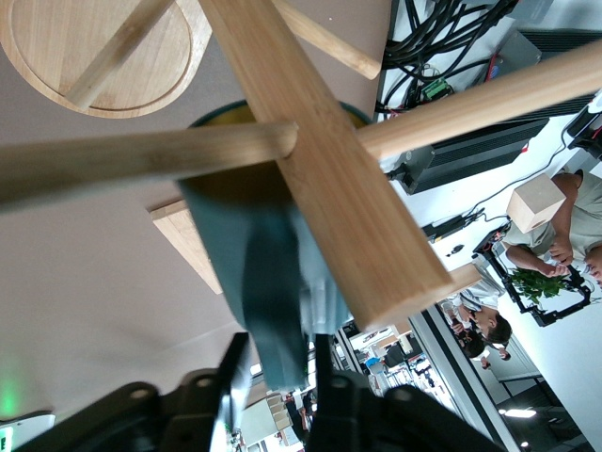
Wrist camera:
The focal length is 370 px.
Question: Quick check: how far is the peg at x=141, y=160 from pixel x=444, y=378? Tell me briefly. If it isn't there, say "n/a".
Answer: It's about 528 millimetres.

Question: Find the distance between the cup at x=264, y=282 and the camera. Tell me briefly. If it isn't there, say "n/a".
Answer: Somewhere near 114 millimetres.

